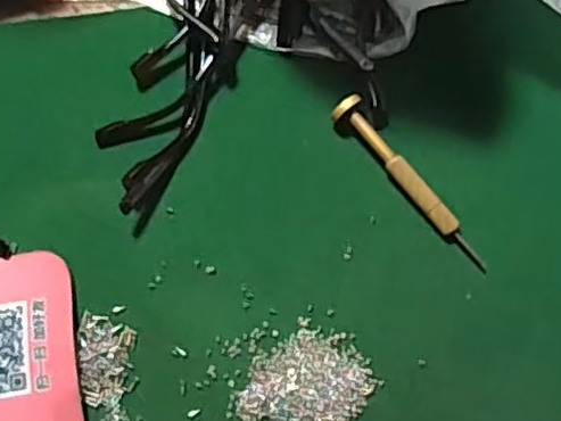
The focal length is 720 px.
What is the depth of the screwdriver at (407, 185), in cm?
31.9
